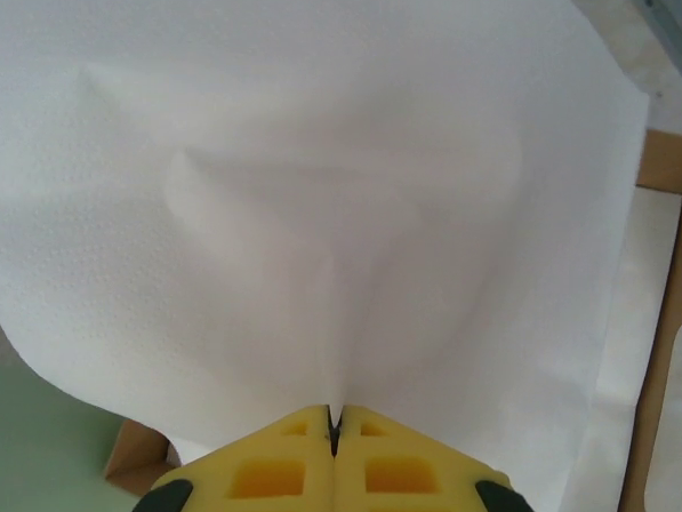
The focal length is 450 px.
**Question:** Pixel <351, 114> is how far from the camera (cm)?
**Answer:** 10.4 centimetres.

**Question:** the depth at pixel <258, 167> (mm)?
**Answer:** 103 millimetres.

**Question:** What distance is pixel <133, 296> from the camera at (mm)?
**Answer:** 92 millimetres.

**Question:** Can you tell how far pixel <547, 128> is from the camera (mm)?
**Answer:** 113 millimetres.

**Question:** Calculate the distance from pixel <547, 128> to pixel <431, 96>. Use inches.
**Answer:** 1.2 inches.

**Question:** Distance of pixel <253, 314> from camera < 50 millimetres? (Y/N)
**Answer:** N.

